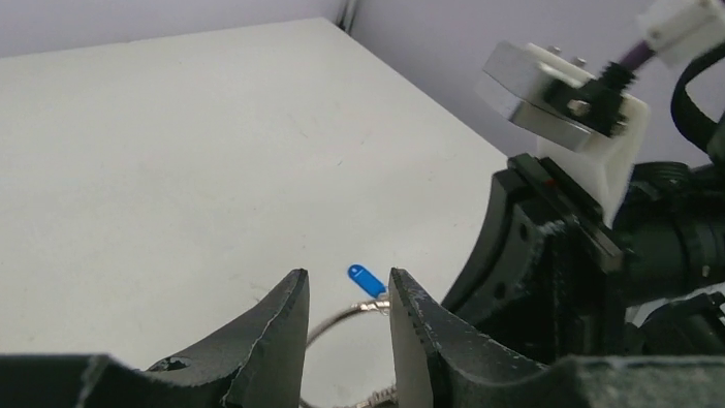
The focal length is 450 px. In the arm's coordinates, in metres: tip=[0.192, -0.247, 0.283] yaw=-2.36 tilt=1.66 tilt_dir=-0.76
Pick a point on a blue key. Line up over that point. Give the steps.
Blue key: pixel (361, 276)
Spot straight below the gripper: below the image
Gap right in the image ~ 0.079 m
Gap up in the image ~ 0.210 m
Image right, in the arm's axes = (cos(yaw), sin(yaw)) = (cos(-2.36), sin(-2.36)) = (-0.710, -0.704)
Image up, in the arm's axes = (-sin(yaw), cos(yaw)) = (0.704, -0.710)
Move = gap right * image right + gap up * image up = 0.079 * (-0.710, -0.704) + 0.210 * (0.704, -0.710) = (0.092, -0.205) m
Target = tip + move = (0.192, -0.247) + (0.092, -0.205) = (0.284, -0.452) m
Length of the move = sqrt(0.092**2 + (-0.205)**2) = 0.225 m
Lined up to begin with (within 0.02 m)? 0.225 >= 0.02, so no
